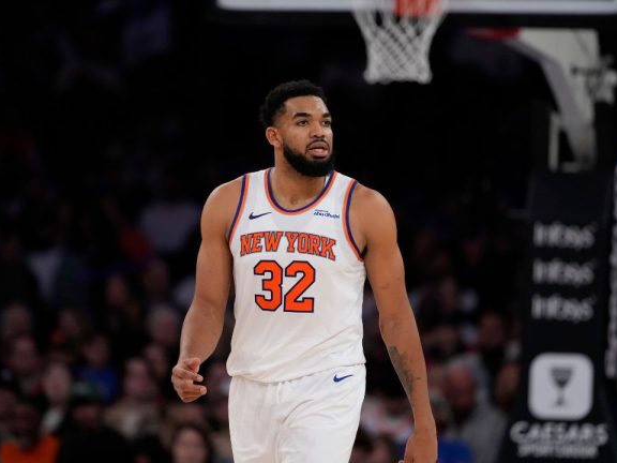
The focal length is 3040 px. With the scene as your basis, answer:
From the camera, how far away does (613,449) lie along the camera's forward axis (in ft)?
60.9

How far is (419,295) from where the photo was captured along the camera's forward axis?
2471cm

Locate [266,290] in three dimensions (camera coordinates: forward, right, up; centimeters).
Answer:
(1198, -17, -23)

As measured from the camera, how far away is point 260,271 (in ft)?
39.3

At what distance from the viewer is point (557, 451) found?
61.5 ft

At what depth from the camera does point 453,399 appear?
2062cm

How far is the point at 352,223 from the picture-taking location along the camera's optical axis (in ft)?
39.3

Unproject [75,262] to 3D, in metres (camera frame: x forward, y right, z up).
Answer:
(26.15, -2.00, -0.26)

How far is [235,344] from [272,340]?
282 millimetres

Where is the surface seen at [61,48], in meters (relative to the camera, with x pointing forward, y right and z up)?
(30.42, -2.47, 1.83)

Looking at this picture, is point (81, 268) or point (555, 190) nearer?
point (555, 190)

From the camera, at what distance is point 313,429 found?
1166 centimetres

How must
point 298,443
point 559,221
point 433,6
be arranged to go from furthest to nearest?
point 559,221 > point 433,6 > point 298,443

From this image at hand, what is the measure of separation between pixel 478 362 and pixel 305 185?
33.4 feet

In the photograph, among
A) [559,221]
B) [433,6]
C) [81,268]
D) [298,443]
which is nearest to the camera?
[298,443]

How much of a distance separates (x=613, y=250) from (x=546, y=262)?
57 centimetres

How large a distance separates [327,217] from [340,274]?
0.77 feet

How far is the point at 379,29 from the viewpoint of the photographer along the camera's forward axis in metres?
16.1

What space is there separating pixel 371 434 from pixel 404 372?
7905mm

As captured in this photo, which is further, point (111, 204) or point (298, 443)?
point (111, 204)

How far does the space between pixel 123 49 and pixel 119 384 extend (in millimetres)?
8774

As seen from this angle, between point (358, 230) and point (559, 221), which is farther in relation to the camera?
point (559, 221)

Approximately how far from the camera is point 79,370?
74.8 ft
